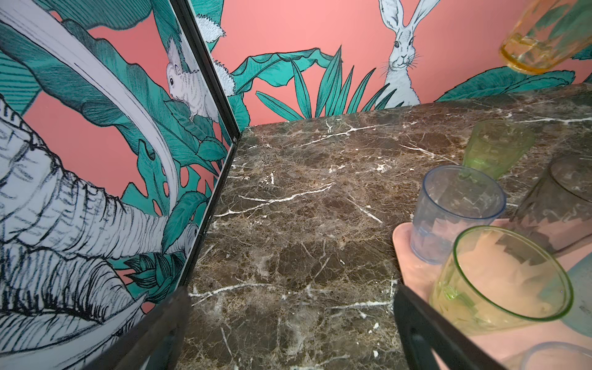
Input: Relative to the gripper, how far over to the left or right is the frosted blue tumbler located at <461, 201>, in inches?
Output: 9.5in to the right
Input: Relative to the gripper, how far over to the left or right is the tray located at <502, 344>, in inches?
Output: 10.6in to the right
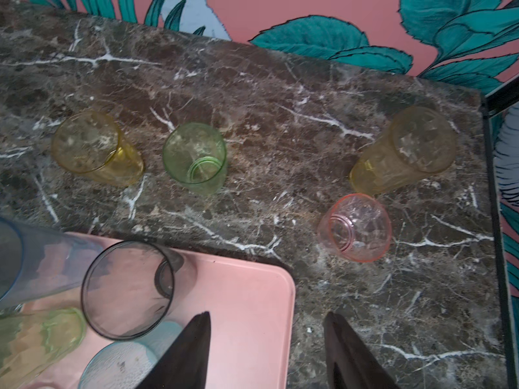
Input: Relative to the gripper, how far over to the left or right is the tall amber tumbler located at <384, 161>, in inches?
Output: 6.1in to the right
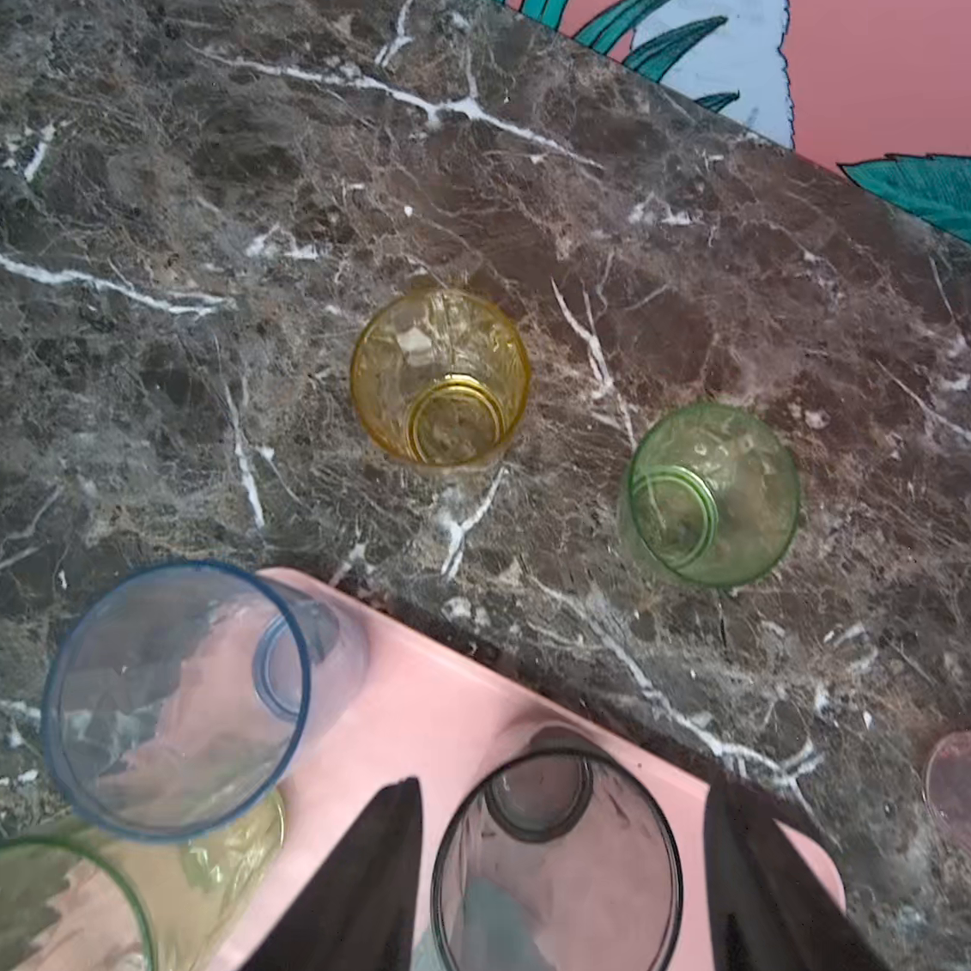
Input: Relative to the gripper, how far over to the left or right is the short green tumbler located at <712, 483>, in inches?
Output: 3.9in to the right
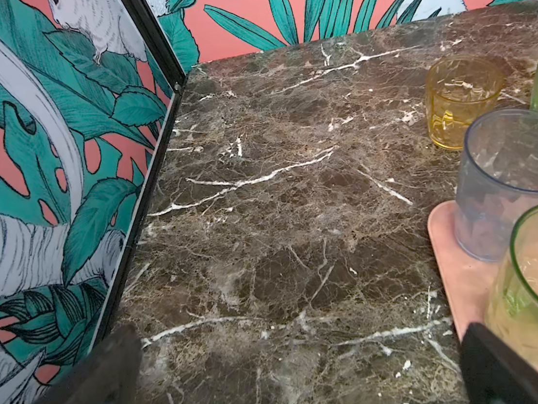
Input: Relative to the gripper, how far over to the left or right is the frosted blue tumbler located at <525, 155>, in inches?
Output: 8.2in to the right
